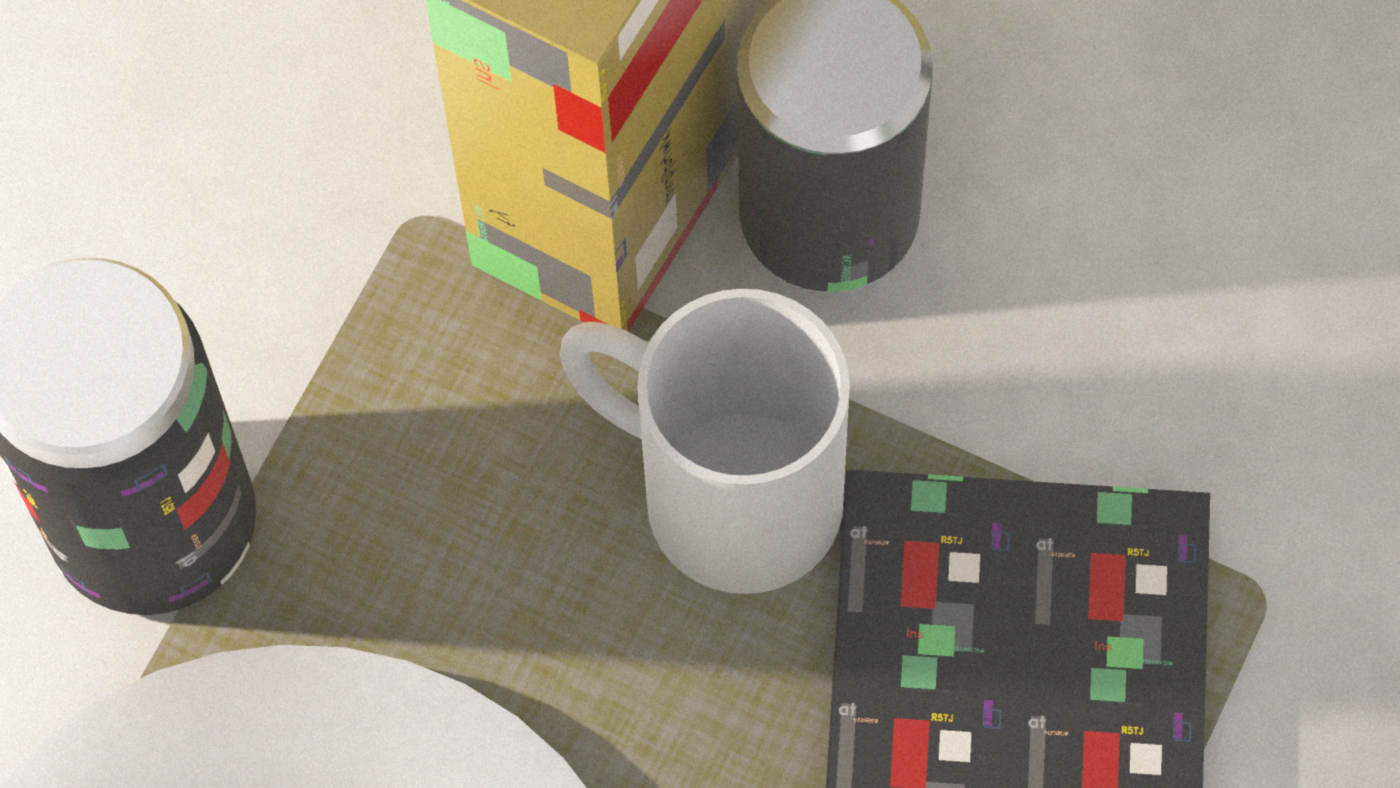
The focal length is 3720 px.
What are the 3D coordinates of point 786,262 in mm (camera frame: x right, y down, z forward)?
(31, -47, 1332)

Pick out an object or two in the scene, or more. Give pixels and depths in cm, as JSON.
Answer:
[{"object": "can", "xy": [832, 138], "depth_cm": 123.9}]

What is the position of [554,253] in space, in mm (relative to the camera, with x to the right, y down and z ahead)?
(-51, -49, 1301)

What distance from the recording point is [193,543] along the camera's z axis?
4.123 ft

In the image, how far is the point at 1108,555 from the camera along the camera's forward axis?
1.298 meters

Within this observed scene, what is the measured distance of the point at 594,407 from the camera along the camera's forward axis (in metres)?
1.299

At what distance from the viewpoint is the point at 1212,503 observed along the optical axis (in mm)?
1317

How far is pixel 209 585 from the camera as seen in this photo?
1.295 metres

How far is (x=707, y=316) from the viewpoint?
124.1cm

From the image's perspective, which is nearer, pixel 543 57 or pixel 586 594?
pixel 543 57

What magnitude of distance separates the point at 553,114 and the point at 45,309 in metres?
0.174

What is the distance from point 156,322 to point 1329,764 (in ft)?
1.406

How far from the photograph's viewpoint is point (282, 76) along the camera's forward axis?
1.388 m

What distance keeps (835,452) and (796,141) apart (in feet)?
0.345

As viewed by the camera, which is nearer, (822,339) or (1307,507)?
(822,339)

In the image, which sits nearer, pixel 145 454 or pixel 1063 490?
pixel 145 454

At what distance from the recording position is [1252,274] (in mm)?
1350

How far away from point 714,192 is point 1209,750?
27.3 cm
